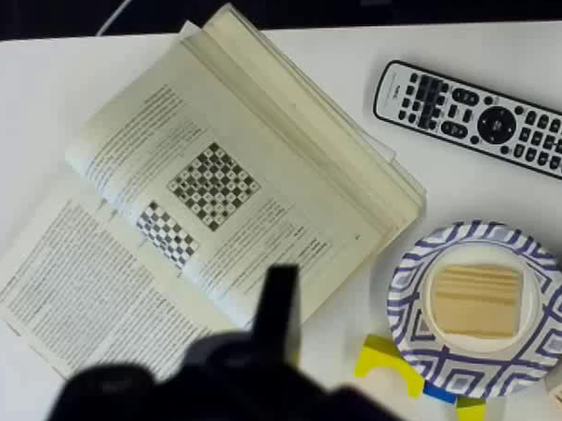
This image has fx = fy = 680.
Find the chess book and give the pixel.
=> (190, 210)
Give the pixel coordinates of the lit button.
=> I can't tell, because I don't see any lit button.
